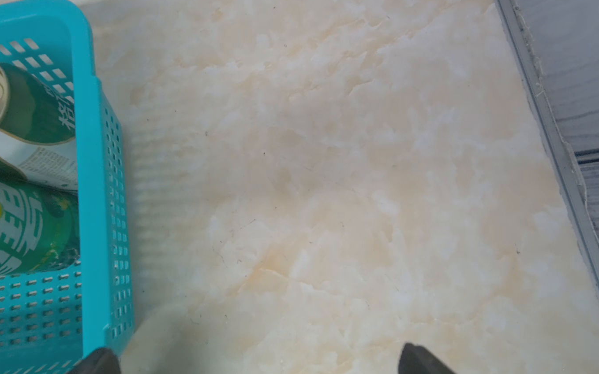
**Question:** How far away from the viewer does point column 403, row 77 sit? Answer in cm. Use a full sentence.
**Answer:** The z-distance from the camera to point column 403, row 77 is 28.9 centimetres.

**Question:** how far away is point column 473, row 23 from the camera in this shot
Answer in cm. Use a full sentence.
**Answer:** The distance from the camera to point column 473, row 23 is 30.2 centimetres.

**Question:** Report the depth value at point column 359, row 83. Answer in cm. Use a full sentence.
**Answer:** Seen from the camera, point column 359, row 83 lies at a depth of 28.5 centimetres.

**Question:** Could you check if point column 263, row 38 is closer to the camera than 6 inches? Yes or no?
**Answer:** No

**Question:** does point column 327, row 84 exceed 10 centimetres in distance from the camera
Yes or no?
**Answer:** Yes

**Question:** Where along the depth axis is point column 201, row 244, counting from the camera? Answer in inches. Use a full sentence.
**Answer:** The distance between the lens and point column 201, row 244 is 9.9 inches.

